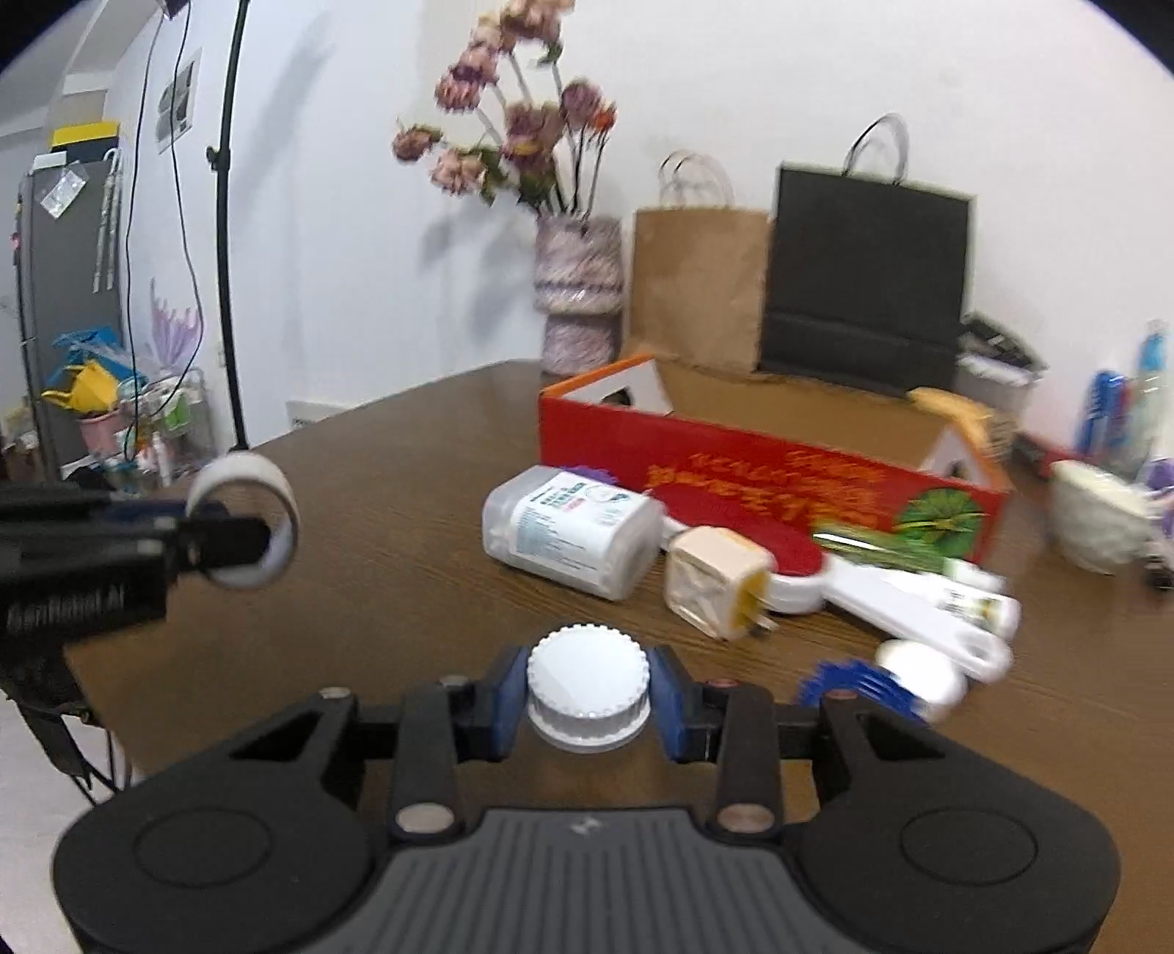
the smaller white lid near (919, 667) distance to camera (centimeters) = 21.2
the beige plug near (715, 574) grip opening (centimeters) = 5.2
